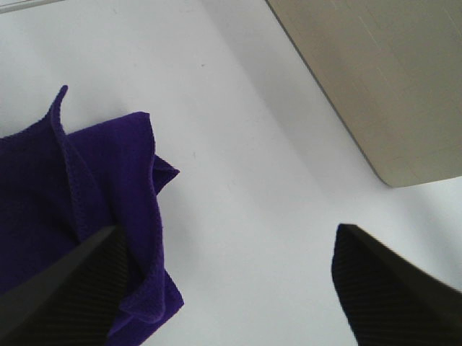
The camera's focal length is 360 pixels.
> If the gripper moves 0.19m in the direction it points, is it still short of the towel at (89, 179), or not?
no
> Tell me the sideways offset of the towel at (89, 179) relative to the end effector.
0.09m to the left
